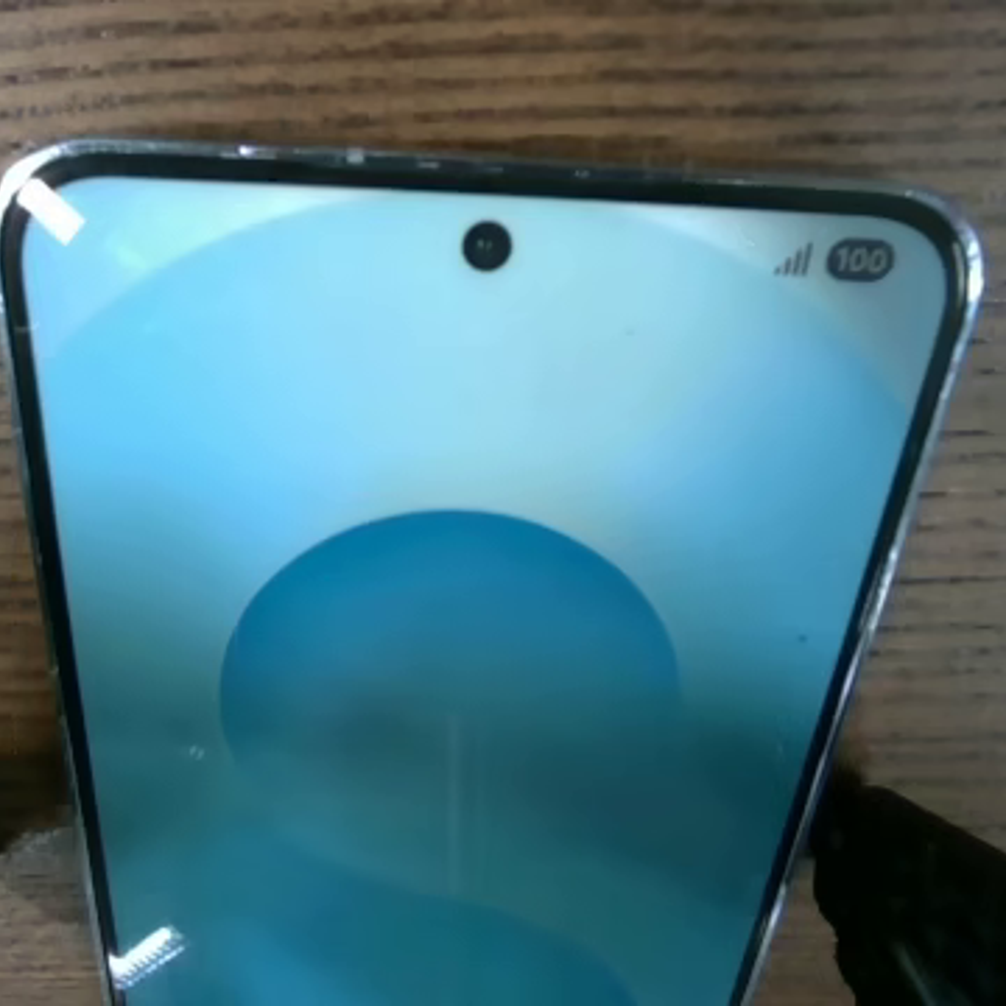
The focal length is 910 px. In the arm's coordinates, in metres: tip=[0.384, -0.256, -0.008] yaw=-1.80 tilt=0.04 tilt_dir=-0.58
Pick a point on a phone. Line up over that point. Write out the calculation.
Phone: pixel (479, 420)
Going straight down, the gripper lands at: (405, 826)
Offset right in the image ≈ 0.006 m
Offset up in the image ≈ 0.046 m
Image right, in the arm's axes = (cos(yaw), sin(yaw)) = (cos(-1.80), sin(-1.80)) = (-0.227, -0.974)
Image up, in the arm's axes = (-sin(yaw), cos(yaw)) = (0.974, -0.227)
Move = offset right × image right + offset up × image up = 0.006 × (-0.227, -0.974) + 0.046 × (0.974, -0.227) = (0.043, -0.016) m
Goal = tip + move = (0.384, -0.256) + (0.043, -0.016) = (0.427, -0.272) m
Distance to move = √(0.043² + (-0.016)²) = 0.046 m
Lined up to begin with (within 0.02 m)? 0.046 ≥ 0.02, so no
